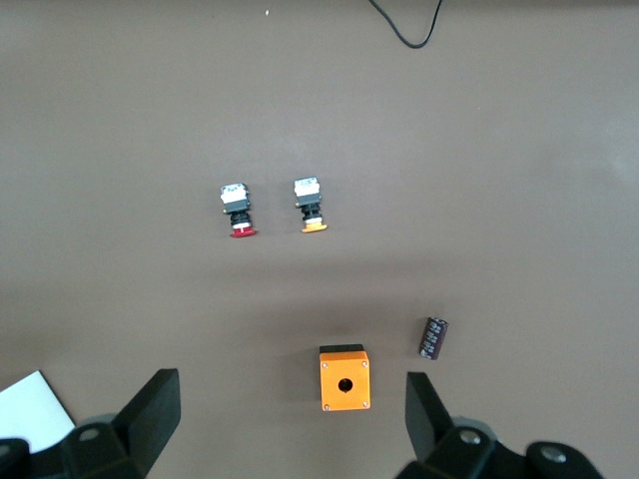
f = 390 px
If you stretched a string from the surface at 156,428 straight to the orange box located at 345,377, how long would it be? The distance is about 47.2 centimeters.
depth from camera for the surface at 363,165 Somewhere near 60.1 centimeters.
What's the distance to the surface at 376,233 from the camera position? Roughly 61.3 centimeters from the viewpoint.
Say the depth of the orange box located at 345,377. 57.1 centimeters, roughly.
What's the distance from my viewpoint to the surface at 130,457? I'd estimate 11.1 centimeters.
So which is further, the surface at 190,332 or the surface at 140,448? The surface at 190,332 is the more distant one.
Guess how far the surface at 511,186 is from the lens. Close to 61.1 centimeters.
